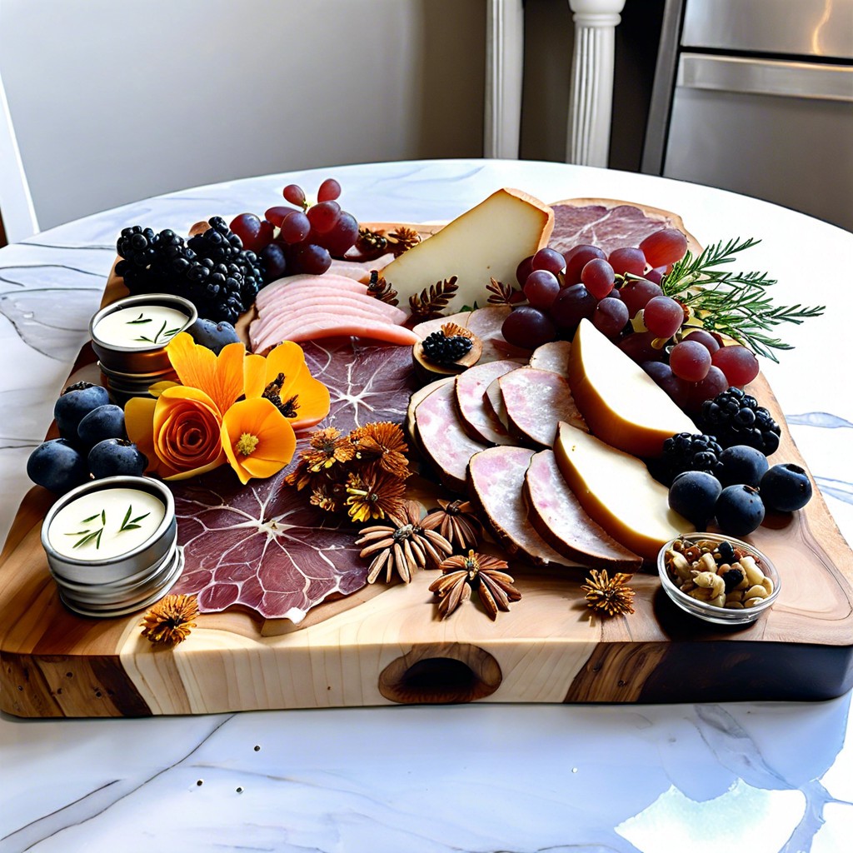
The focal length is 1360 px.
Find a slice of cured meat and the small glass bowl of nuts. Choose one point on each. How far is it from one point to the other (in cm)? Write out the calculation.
Slice of cured meat: pixel (608, 224), depth: about 81.3 cm
Small glass bowl of nuts: pixel (717, 578), depth: about 55.5 cm
Difference in the image plane: about 18.3 cm
Depth difference = 81.3 - 55.5 = 25.8 cm
Straight-line distance = sqrt(difference in the image plane^2 + depth difference^2) = sqrt(18.3^2 + 25.8^2) = 31.6 cm
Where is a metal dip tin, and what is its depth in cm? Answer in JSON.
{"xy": [112, 545], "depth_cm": 56.0}
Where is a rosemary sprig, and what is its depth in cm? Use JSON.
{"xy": [734, 296], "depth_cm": 74.6}
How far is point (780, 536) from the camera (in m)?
0.601
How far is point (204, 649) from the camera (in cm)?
55.4
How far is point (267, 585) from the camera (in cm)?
58.0
